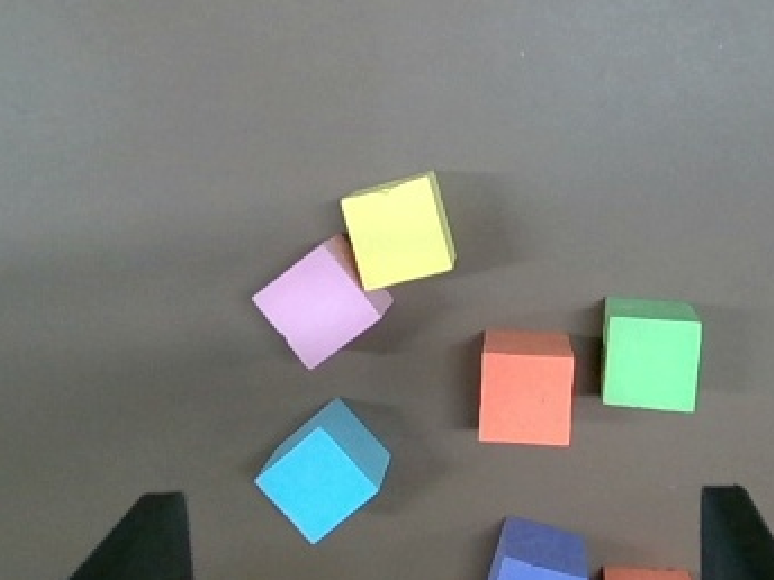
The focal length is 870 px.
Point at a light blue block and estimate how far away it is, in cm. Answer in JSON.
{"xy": [327, 470], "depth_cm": 56.7}
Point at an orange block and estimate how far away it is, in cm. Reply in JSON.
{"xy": [527, 369], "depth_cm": 56.2}
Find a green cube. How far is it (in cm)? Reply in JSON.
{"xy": [651, 336], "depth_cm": 56.4}
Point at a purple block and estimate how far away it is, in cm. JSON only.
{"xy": [316, 302], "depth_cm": 56.1}
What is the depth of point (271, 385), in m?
0.628
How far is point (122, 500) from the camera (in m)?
0.637
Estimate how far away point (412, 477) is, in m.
0.632
